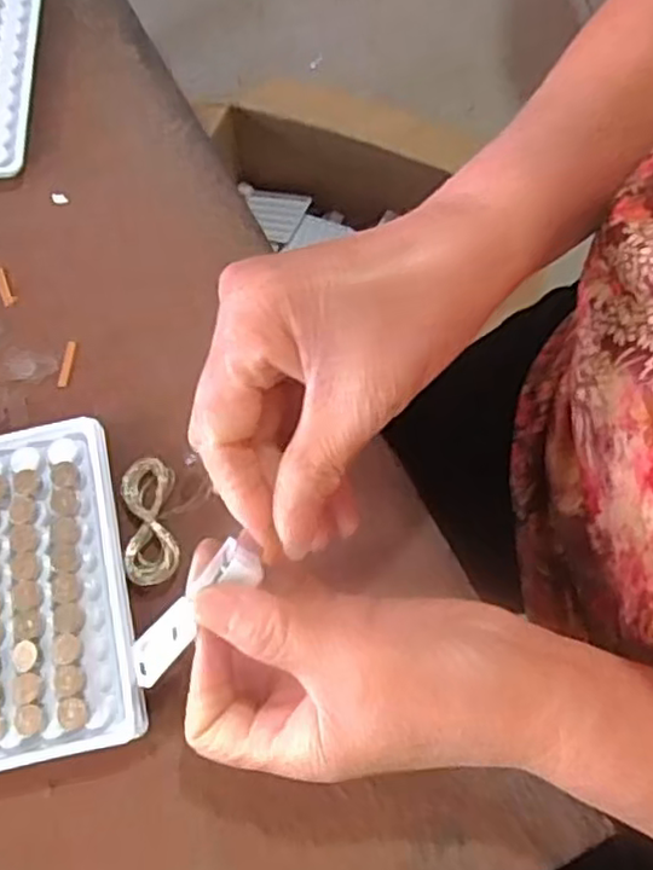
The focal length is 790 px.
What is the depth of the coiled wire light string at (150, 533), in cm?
32.1
